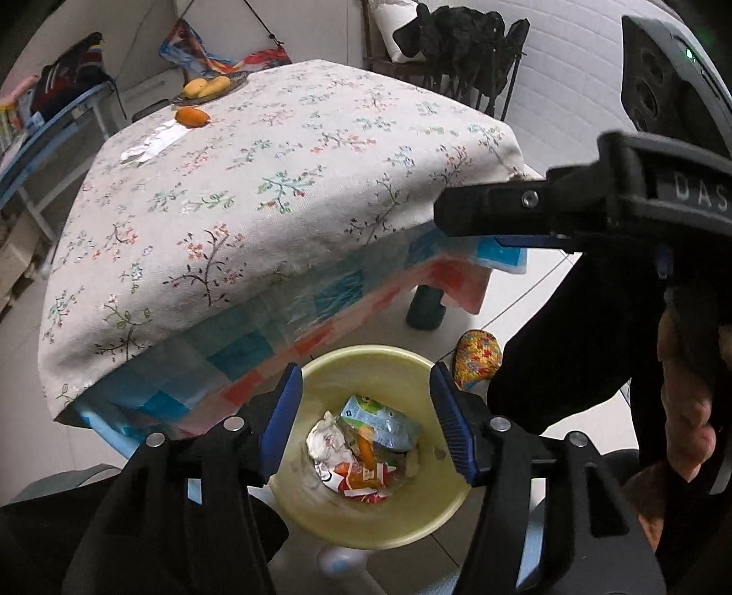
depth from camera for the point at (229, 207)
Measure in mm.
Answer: About 160 mm.
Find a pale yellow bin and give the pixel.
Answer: (316, 504)
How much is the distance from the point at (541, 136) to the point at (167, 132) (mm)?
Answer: About 1258 mm.
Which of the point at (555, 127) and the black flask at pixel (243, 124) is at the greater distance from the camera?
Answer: Not in frame.
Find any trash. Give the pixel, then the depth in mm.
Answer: (366, 446), 377 mm
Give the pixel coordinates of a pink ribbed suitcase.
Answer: Can't see any pink ribbed suitcase.
